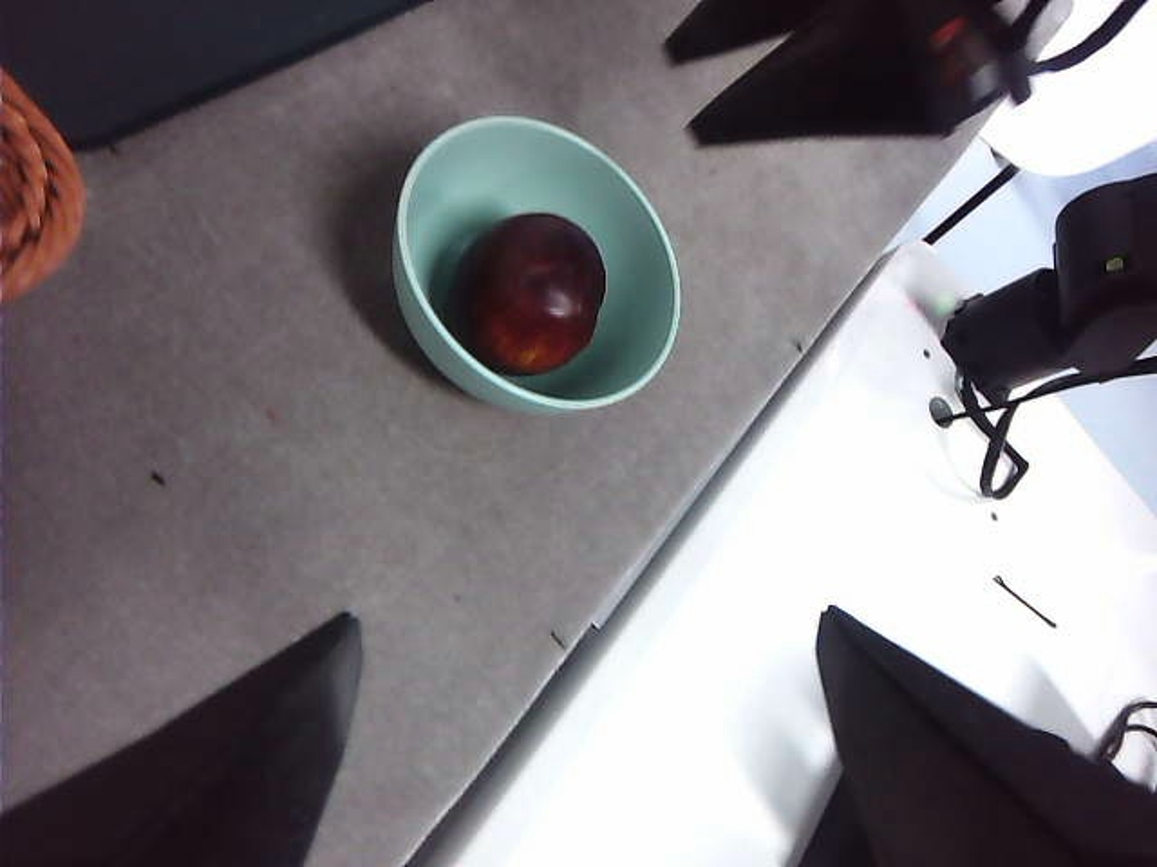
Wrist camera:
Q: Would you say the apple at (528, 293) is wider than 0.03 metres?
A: yes
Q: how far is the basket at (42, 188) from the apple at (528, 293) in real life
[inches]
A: 6.0
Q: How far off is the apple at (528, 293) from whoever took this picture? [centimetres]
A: 30.8
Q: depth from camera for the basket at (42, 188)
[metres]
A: 0.224
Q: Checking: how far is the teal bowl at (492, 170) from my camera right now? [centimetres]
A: 34.4
